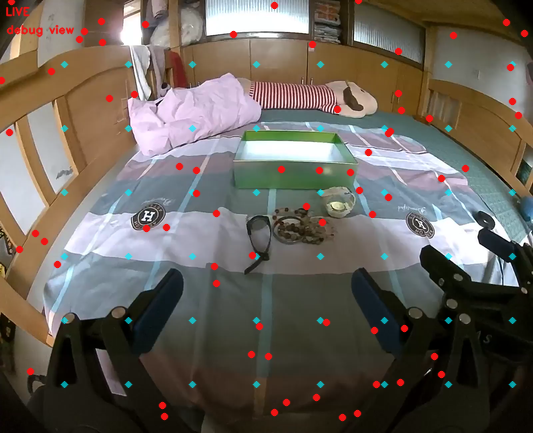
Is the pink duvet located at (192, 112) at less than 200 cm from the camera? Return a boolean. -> True
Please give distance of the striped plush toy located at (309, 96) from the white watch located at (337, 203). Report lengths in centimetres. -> 93.9 cm.
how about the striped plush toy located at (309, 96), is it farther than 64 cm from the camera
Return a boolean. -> True
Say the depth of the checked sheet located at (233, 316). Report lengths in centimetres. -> 24.6 cm.
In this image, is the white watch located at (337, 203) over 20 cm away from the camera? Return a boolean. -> True
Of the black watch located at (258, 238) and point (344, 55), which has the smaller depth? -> The black watch located at (258, 238).
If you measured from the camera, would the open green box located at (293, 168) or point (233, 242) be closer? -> Point (233, 242).
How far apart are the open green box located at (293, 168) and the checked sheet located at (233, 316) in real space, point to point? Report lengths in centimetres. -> 30.7 cm.
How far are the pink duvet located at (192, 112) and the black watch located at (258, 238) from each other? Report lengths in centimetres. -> 58.3 cm.
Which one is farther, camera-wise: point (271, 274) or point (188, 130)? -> Point (188, 130).
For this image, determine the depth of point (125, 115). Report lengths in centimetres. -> 56.8 cm.
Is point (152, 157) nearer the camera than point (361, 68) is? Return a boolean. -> True
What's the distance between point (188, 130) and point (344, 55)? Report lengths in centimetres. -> 121.5 cm.
